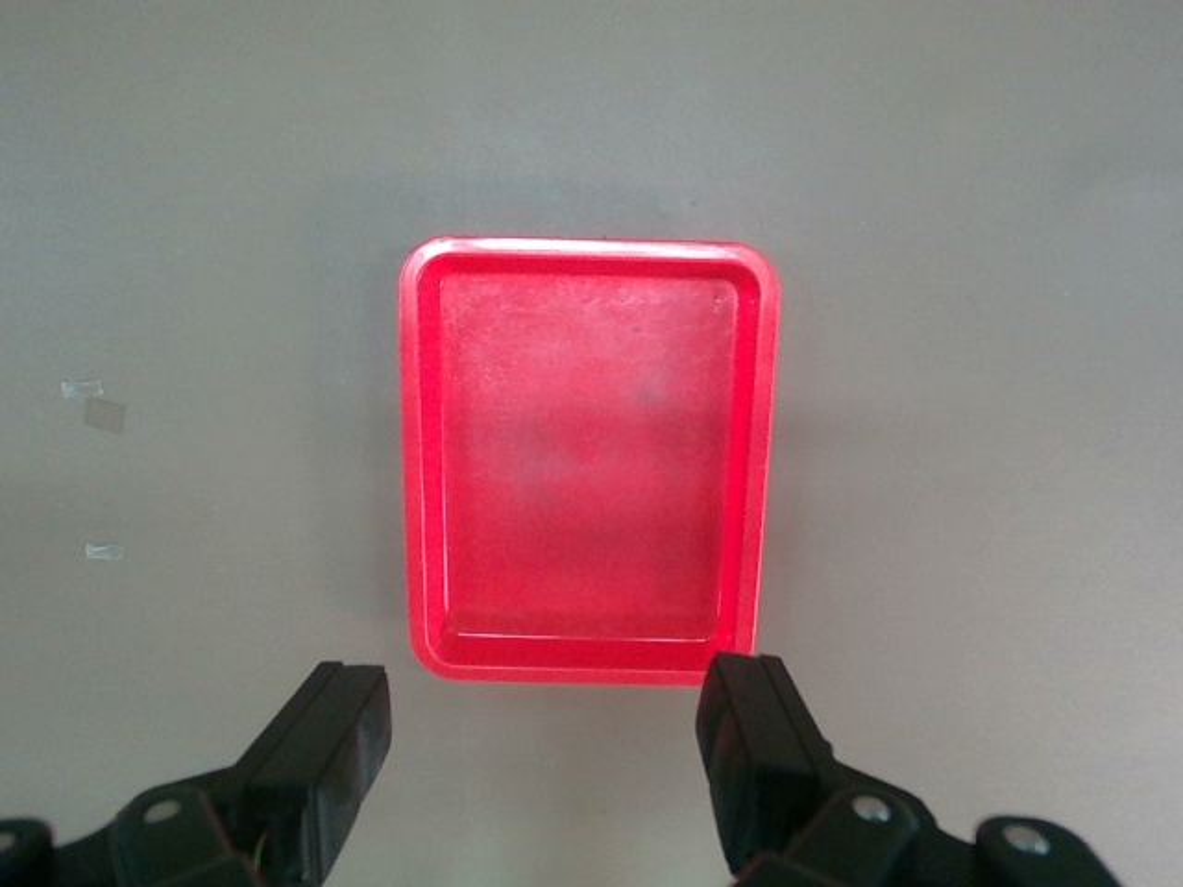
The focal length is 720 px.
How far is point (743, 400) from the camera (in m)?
0.524
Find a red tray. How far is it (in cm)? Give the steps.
Location: (588, 377)
Endpoints: (580, 680), (590, 240)
Span in the image = √((590 - 580)² + (680 - 240)²) = 440 px
Physical span ≈ 33.0 cm
Distance = focal length · physical span / span in the image = 720 · 33.0 / 440 = 54.0 cm
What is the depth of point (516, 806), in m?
0.610
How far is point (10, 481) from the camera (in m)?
0.558
